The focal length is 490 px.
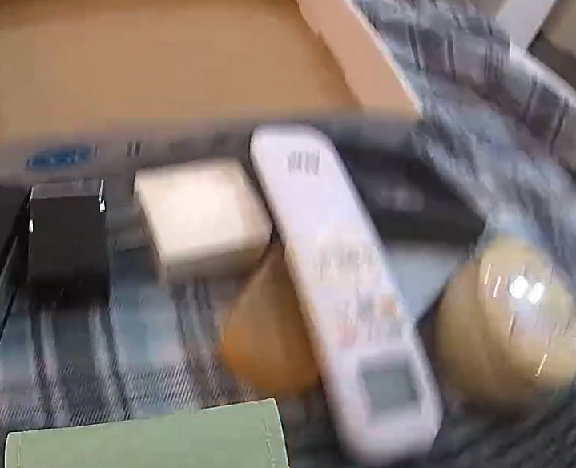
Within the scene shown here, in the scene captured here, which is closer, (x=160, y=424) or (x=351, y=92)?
(x=160, y=424)

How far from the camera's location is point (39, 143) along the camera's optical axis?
190 millimetres

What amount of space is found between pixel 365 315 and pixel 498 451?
0.087 meters

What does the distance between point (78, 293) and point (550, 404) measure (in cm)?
22.1

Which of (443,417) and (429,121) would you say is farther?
(429,121)

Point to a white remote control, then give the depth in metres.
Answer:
[351,296], 0.183 metres

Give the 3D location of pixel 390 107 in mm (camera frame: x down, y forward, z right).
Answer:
(-77, 289, 64)

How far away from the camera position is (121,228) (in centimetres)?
21.3

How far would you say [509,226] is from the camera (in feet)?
0.992

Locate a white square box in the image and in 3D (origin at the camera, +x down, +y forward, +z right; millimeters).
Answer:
(203, 216), at (-7, 204, -35)

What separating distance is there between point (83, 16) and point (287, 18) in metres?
0.143

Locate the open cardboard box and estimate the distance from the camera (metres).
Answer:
(151, 56), 0.285 metres

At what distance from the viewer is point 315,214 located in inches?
7.91

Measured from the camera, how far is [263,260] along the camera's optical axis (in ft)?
0.685

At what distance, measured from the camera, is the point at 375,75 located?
0.300 meters

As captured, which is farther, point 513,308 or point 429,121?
point 429,121

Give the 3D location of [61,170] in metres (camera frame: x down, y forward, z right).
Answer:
(-0.033, 0.210, -0.101)

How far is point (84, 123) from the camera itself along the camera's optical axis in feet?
0.796

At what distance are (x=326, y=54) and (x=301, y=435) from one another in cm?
26.4

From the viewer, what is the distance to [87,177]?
0.223m

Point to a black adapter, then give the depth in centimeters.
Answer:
[68,244], 17.0 centimeters
